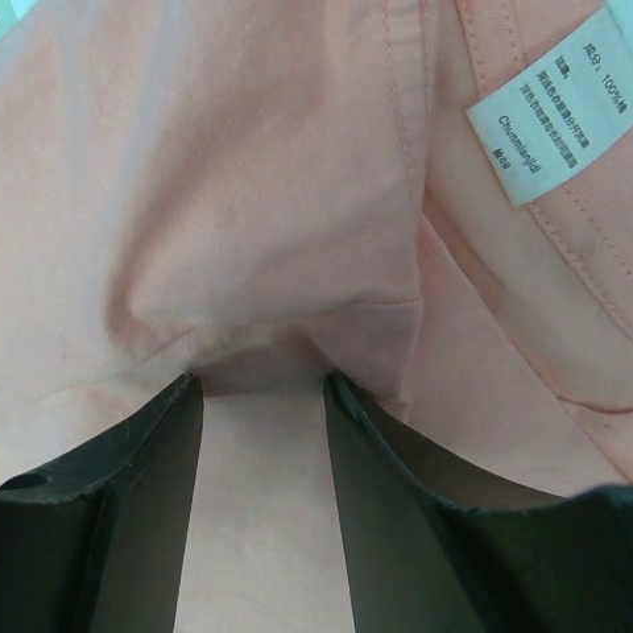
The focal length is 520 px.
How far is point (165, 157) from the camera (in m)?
0.137
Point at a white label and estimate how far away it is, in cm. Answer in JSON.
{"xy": [555, 118], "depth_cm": 11.6}
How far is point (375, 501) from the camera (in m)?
0.086
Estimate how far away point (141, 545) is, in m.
0.082
